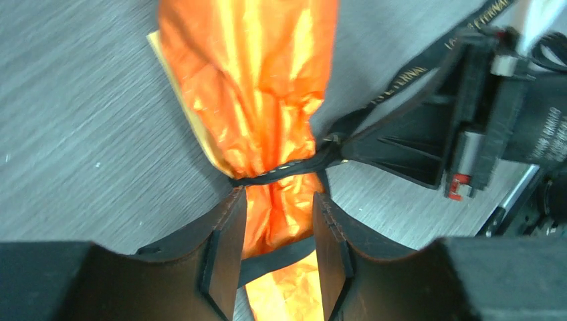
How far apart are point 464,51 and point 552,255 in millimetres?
162

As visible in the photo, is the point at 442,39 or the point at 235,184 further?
the point at 442,39

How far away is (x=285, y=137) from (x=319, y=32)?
0.237 feet

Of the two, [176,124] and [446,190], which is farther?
[176,124]

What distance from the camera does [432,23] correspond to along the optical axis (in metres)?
0.307

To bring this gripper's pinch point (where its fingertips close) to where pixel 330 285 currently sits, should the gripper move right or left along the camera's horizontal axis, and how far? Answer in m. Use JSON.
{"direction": "right", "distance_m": 0.018}

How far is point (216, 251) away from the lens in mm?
83

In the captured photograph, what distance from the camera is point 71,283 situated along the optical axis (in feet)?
0.104

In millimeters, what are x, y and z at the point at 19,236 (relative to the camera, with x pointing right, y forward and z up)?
(-180, 196, -51)

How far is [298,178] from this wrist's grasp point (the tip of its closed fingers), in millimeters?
64

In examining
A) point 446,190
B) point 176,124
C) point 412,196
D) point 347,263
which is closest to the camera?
point 347,263

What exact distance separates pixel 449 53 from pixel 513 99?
1.71 inches

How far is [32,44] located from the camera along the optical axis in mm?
200

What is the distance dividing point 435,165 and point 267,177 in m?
0.119

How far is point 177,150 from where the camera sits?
228 mm

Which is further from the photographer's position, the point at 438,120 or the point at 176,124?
the point at 176,124

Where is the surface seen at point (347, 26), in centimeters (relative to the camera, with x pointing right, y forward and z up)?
(6.1, 27.6, 12.9)

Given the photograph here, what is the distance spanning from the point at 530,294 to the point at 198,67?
0.646 ft

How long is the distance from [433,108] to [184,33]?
0.170m

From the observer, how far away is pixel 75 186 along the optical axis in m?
0.206

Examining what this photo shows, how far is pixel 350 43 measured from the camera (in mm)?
277

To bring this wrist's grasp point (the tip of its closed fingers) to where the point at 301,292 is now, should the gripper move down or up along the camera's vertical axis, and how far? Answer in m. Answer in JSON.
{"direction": "down", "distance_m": 0.082}

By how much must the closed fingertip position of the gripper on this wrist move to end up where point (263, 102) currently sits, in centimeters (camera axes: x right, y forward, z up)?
(-1.1, 4.6, 5.8)

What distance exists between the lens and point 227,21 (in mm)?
171

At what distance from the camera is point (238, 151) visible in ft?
0.639

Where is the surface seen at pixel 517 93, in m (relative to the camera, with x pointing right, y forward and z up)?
(0.120, 0.146, 0.034)

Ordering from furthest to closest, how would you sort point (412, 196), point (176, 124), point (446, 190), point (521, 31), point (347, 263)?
point (412, 196) > point (176, 124) > point (446, 190) > point (521, 31) > point (347, 263)
